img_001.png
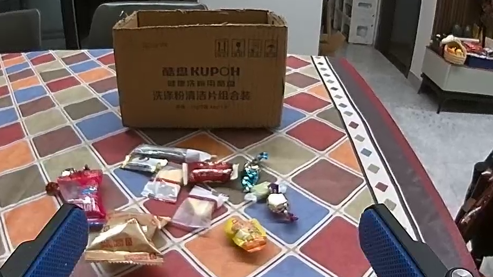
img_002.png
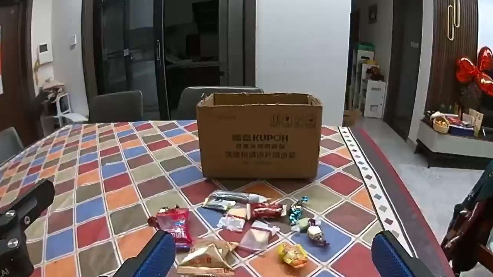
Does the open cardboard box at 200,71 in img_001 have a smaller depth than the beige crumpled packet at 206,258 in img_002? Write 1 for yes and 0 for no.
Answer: 0
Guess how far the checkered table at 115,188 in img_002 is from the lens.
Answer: 432 mm
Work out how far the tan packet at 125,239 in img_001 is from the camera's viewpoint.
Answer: 256 mm
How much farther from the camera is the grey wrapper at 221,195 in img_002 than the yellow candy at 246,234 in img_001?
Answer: 125 mm
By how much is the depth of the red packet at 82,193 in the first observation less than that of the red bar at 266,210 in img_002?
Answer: 50 mm
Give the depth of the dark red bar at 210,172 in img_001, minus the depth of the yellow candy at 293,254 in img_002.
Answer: 79 mm
